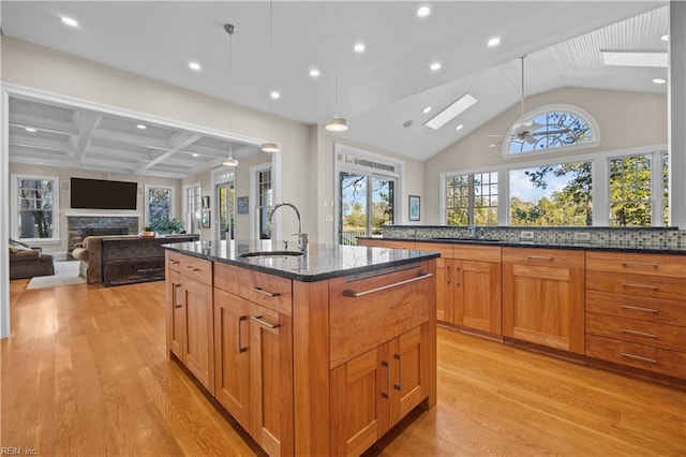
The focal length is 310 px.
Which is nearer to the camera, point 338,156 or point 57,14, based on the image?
point 57,14

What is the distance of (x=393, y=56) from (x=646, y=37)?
3597mm

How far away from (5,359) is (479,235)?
4.31 m

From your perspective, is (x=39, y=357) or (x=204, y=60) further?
(x=204, y=60)

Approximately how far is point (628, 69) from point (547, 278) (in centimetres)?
508

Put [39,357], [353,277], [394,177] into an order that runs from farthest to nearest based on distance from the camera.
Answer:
[394,177] > [39,357] > [353,277]

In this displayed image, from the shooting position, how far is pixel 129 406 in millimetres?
1817

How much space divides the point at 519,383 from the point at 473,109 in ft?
21.0

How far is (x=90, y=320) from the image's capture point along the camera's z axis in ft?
11.0

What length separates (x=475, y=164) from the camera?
26.3 feet

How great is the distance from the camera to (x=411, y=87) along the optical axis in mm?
4285

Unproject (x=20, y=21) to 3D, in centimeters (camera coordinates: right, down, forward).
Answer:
(-280, -179, 269)

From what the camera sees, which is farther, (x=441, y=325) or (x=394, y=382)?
(x=441, y=325)

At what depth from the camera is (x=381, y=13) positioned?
2.74 meters

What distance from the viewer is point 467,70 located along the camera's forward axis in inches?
152

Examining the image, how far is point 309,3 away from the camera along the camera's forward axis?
2.58 metres

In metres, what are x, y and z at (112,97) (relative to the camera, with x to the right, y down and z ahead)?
(-2.58, -1.47, 3.46)

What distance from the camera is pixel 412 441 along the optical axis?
1.52 meters

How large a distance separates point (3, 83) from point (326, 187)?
13.1 ft

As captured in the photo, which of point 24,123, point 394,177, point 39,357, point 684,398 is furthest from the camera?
point 394,177

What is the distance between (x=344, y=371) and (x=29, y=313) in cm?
431

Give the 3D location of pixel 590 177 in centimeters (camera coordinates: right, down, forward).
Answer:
(525, -108, 658)

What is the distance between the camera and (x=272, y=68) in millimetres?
3609
